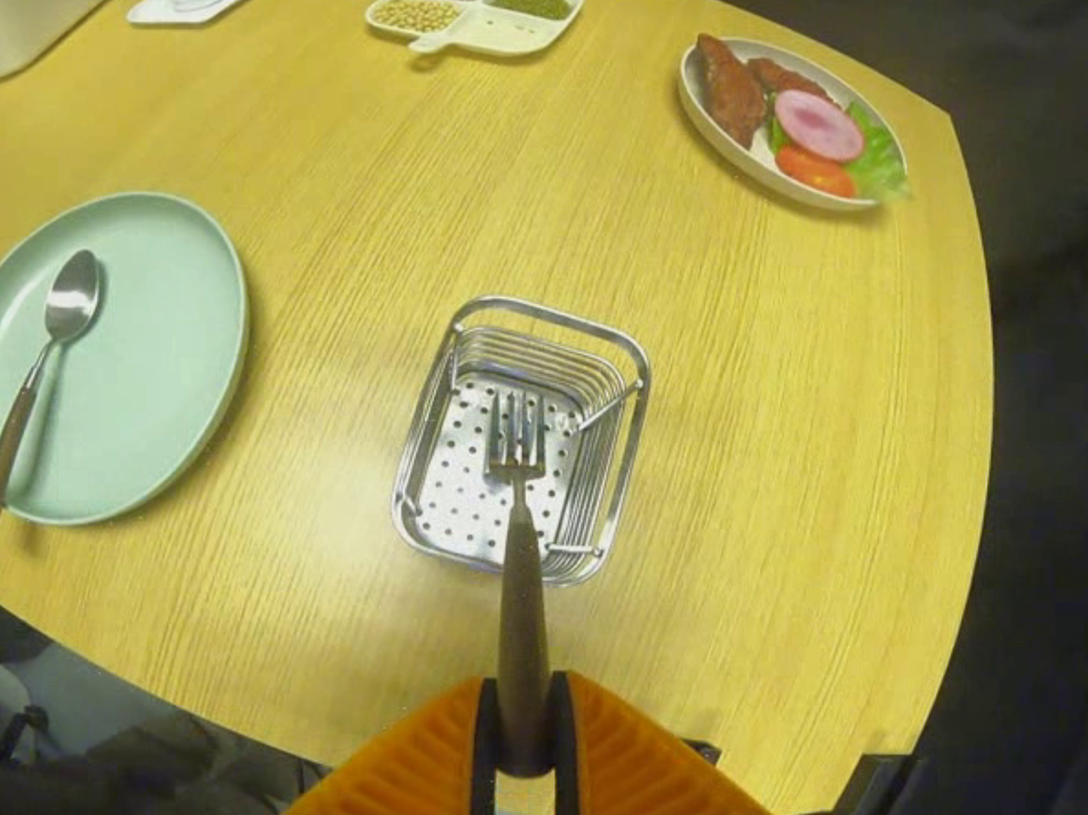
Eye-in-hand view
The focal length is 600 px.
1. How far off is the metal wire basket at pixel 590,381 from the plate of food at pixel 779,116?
approximately 30.1 cm
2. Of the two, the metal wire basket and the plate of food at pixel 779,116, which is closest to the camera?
the metal wire basket
